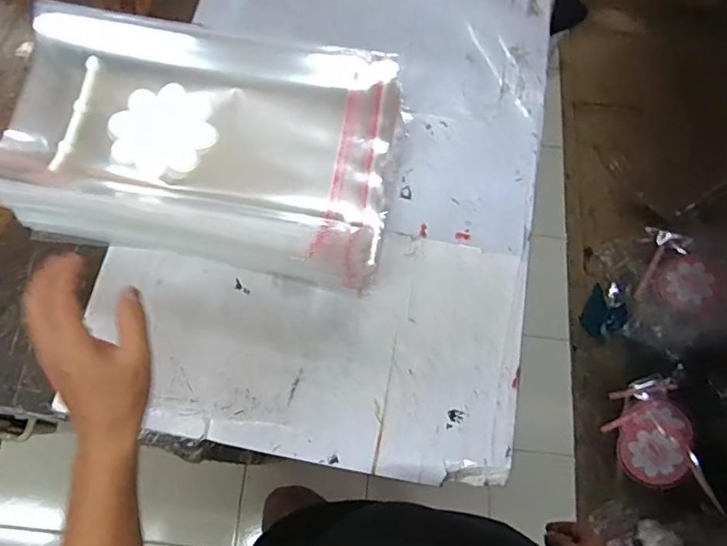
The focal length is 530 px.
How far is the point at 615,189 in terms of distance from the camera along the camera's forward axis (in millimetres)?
1617

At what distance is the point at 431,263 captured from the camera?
0.60 m

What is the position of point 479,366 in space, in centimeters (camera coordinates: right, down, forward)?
(12.2, 10.1, 56.7)

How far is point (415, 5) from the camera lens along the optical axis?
74.3 centimetres

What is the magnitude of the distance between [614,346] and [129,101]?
4.364 ft

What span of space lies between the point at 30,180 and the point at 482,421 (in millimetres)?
534

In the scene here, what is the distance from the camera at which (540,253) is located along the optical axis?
4.919ft

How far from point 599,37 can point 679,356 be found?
3.352ft

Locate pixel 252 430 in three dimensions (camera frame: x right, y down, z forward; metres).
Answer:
(-0.112, 0.160, 0.516)

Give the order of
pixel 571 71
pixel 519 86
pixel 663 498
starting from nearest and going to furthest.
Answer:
pixel 519 86, pixel 663 498, pixel 571 71

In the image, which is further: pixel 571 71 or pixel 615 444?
pixel 571 71

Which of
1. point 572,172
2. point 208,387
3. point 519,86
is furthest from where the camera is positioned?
point 572,172

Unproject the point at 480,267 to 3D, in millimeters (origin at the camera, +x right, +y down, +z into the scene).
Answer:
(129, -4, 606)

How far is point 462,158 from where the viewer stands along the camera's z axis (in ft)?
2.15

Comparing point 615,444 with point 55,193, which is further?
point 615,444

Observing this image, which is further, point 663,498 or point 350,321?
point 663,498

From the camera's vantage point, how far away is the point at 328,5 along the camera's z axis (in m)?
0.72

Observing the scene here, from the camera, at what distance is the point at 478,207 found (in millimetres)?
631

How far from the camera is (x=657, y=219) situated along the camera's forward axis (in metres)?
1.54

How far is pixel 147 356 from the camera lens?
39.1 centimetres

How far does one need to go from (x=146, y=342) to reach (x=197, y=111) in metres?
0.31

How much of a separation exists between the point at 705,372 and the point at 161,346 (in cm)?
138.0

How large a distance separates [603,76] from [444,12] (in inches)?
52.73
